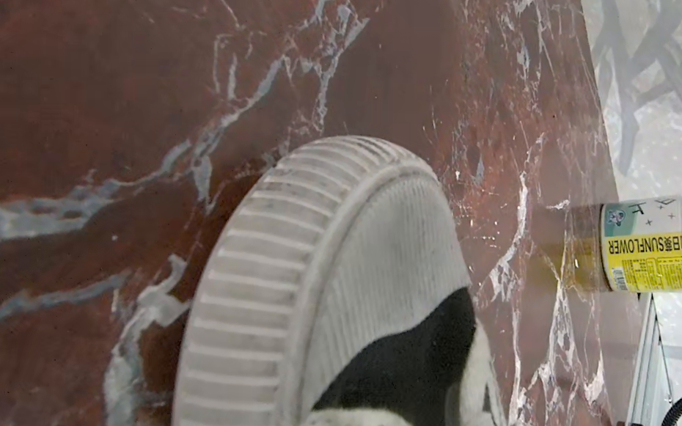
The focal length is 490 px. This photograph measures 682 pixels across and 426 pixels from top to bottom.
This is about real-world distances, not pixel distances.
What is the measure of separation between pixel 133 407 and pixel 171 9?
8.8cm

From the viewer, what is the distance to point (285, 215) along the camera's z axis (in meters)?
0.12

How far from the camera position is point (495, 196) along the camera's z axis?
27.1 centimetres

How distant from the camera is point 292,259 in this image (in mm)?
108

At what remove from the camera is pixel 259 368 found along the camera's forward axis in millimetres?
103

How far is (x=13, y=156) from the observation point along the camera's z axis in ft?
0.33

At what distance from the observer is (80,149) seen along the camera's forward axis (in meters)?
0.11

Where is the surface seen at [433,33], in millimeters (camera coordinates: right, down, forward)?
(45, -81, 231)

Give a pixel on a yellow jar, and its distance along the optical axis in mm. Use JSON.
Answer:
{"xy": [648, 244], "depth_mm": 415}

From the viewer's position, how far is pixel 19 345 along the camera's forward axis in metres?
0.10

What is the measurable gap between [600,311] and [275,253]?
39.8 centimetres

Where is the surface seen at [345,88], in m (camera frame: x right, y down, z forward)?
(0.002, -0.042, 0.177)

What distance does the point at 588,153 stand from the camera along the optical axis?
44.2 centimetres

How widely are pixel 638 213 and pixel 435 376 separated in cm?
39.0

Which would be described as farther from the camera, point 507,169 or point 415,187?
point 507,169

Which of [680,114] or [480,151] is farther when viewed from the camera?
[680,114]

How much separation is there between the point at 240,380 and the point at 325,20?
0.12 meters

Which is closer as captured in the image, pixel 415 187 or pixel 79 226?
pixel 79 226
